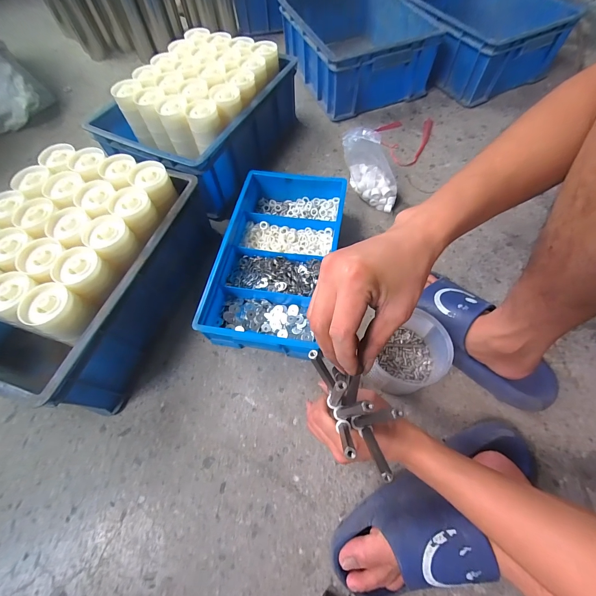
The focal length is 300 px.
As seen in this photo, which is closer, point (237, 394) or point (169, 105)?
point (237, 394)

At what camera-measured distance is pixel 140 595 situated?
374 millimetres

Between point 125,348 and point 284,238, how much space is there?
331 millimetres

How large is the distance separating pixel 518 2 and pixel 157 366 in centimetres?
132.3

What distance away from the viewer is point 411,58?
71.9 cm

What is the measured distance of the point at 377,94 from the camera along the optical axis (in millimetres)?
768

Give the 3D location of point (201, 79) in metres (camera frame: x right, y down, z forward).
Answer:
(-0.195, -0.443, 0.599)

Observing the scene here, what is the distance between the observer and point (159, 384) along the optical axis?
0.49 metres

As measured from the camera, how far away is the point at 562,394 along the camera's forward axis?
0.45 meters

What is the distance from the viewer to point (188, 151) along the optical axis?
62.7 cm

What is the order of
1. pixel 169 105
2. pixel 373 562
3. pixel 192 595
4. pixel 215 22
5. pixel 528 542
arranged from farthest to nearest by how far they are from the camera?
pixel 215 22 > pixel 169 105 > pixel 192 595 > pixel 373 562 > pixel 528 542

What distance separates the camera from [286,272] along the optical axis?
0.51 metres

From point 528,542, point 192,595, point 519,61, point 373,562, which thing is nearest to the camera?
point 528,542

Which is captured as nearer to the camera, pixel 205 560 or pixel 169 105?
pixel 205 560

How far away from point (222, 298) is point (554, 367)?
55.6 centimetres

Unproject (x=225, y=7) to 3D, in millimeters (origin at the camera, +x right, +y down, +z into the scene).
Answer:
(-243, -972, 987)

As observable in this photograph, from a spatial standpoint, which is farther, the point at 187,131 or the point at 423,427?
the point at 187,131

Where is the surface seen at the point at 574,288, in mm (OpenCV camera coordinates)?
(245, -9, 262)

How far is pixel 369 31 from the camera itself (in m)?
0.93

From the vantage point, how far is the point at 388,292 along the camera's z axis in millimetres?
230

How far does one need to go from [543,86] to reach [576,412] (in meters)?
0.91

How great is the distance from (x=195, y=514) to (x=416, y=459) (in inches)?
12.19

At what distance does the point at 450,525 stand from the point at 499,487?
75 millimetres
